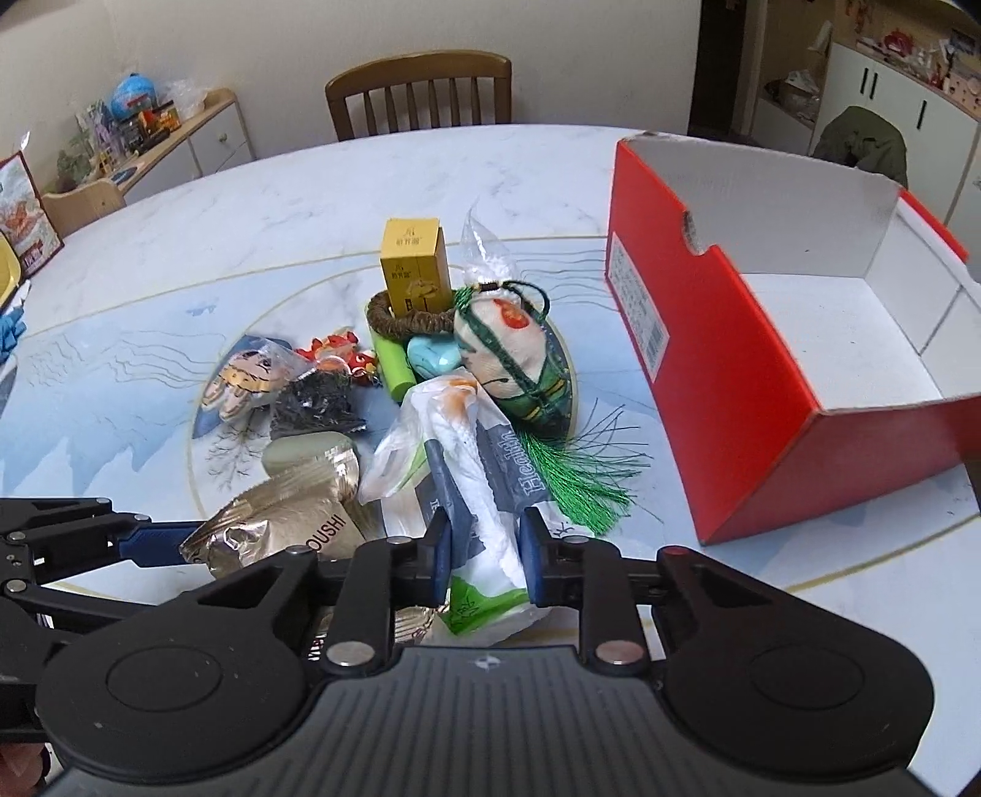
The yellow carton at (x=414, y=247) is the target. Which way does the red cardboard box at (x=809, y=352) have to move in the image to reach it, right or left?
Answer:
Left.
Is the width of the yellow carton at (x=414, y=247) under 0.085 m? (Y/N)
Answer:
Y.
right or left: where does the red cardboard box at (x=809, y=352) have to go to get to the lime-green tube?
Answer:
Left.
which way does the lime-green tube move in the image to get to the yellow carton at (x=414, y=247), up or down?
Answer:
Up.
